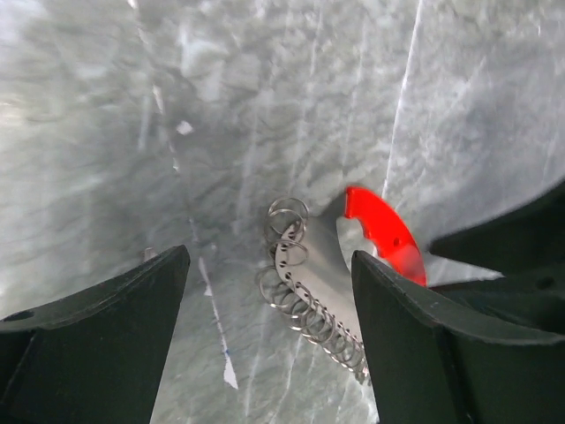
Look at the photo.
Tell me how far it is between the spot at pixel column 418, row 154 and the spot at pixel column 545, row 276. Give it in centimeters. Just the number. 11.1
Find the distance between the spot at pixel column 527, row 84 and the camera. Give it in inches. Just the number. 12.1
